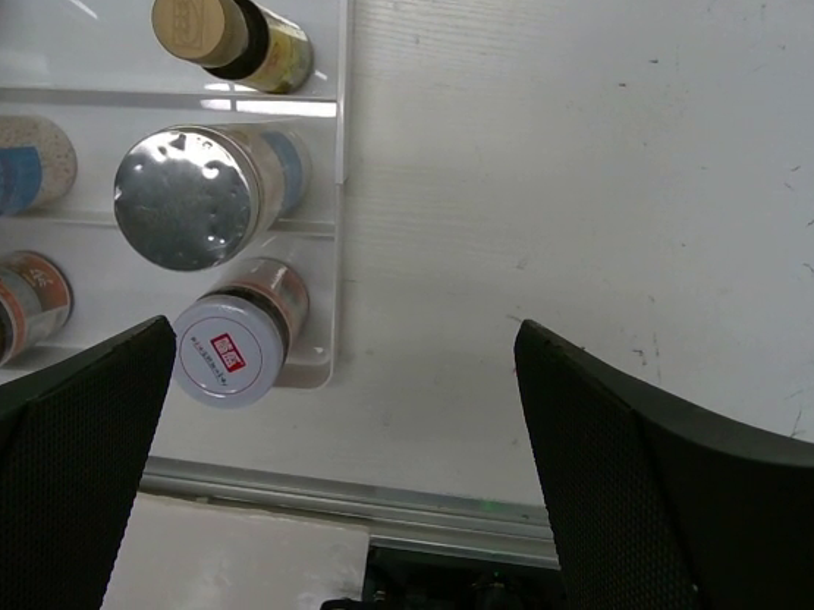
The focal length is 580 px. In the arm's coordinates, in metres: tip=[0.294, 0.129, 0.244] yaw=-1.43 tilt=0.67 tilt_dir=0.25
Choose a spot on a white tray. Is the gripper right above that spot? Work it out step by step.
White tray: at (38, 30)
Spot straight below the gripper: (390, 214)
Error right in the picture ≈ -0.222 m
Error up in the picture ≈ 0.114 m
Picture right, in the arm's axes = (cos(yaw), sin(yaw)) = (cos(-1.43), sin(-1.43)) = (0.140, -0.990)
Picture up, in the arm's axes = (-sin(yaw), cos(yaw)) = (0.990, 0.140)
Move = error right × picture right + error up × picture up = -0.222 × (0.140, -0.990) + 0.114 × (0.990, 0.140) = (0.082, 0.236) m
Target = tip + move = (0.294, 0.129) + (0.082, 0.236) = (0.376, 0.365) m
Length of the move = √(0.082² + 0.236²) = 0.250 m
Lined up (within 0.02 m)? 0.250 ≥ 0.02, so no
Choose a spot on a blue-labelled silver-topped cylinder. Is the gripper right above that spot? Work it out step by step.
Blue-labelled silver-topped cylinder: at (198, 188)
Spot straight below the gripper: (390, 214)
Error right in the picture ≈ -0.067 m
Error up in the picture ≈ 0.030 m
Picture right, in the arm's axes = (cos(yaw), sin(yaw)) = (cos(-1.43), sin(-1.43)) = (0.140, -0.990)
Picture up, in the arm's axes = (-sin(yaw), cos(yaw)) = (0.990, 0.140)
Move = error right × picture right + error up × picture up = -0.067 × (0.140, -0.990) + 0.030 × (0.990, 0.140) = (0.020, 0.071) m
Target = tip + move = (0.294, 0.129) + (0.020, 0.071) = (0.314, 0.200) m
Length of the move = √(0.020² + 0.071²) = 0.074 m
Lined up (within 0.02 m)? 0.074 ≥ 0.02, so no
